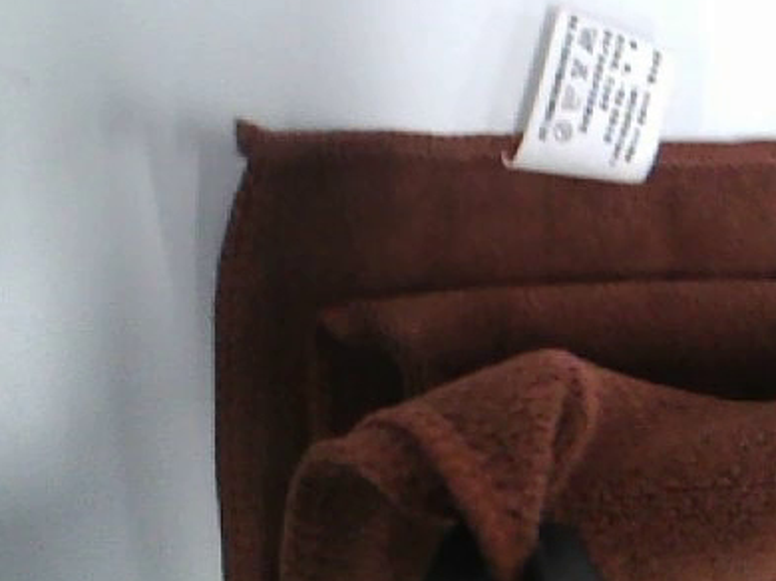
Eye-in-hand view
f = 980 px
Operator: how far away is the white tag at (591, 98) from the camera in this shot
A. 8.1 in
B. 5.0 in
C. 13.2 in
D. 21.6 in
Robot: A
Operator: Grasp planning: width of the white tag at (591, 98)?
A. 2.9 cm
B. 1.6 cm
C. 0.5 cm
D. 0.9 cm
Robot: A
